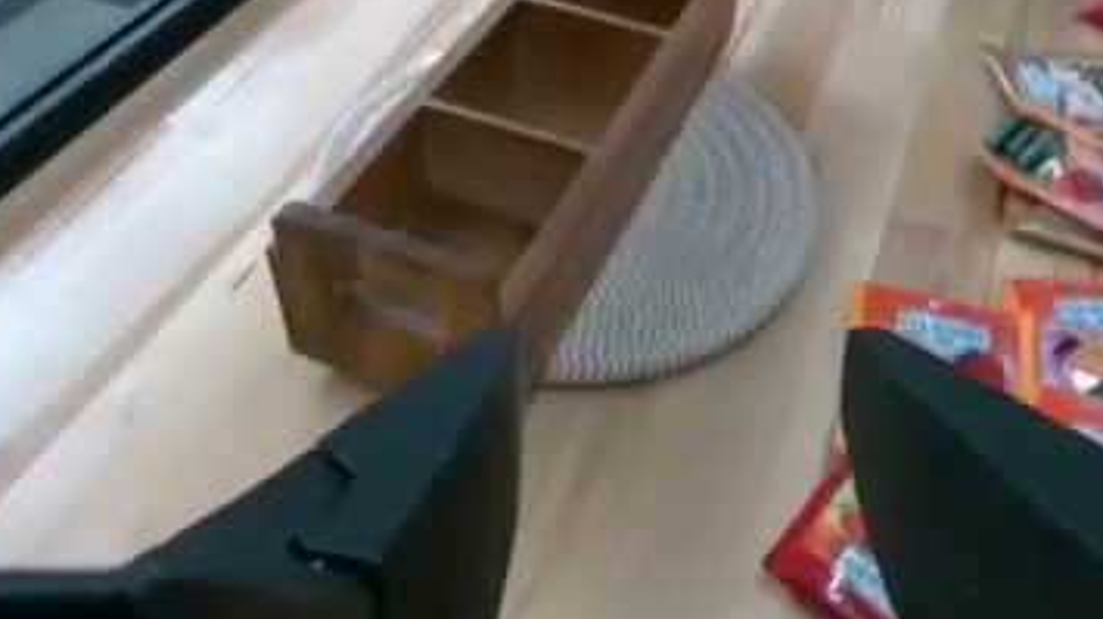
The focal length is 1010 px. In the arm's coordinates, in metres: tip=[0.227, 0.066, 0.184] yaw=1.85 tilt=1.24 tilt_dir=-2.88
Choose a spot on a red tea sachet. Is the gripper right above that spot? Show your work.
Red tea sachet: at (824, 561)
Where the gripper would land: below the image
Offset right in the image ≈ 0.059 m
Offset up in the image ≈ 0.084 m
Image right, in the arm's axes = (cos(yaw), sin(yaw)) = (cos(1.85), sin(1.85)) = (-0.276, 0.961)
Image up, in the arm's axes = (-sin(yaw), cos(yaw)) = (-0.961, -0.276)
Move = offset right * image right + offset up * image up = 0.059 * (-0.276, 0.961) + 0.084 * (-0.961, -0.276) = (-0.097, 0.034) m
Target = tip + move = (0.227, 0.066) + (-0.097, 0.034) = (0.130, 0.100) m
Length of the move = sqrt((-0.097)^2 + 0.034^2) = 0.103 m
Lined up (within 0.02 m)? 0.103 >= 0.02, so no
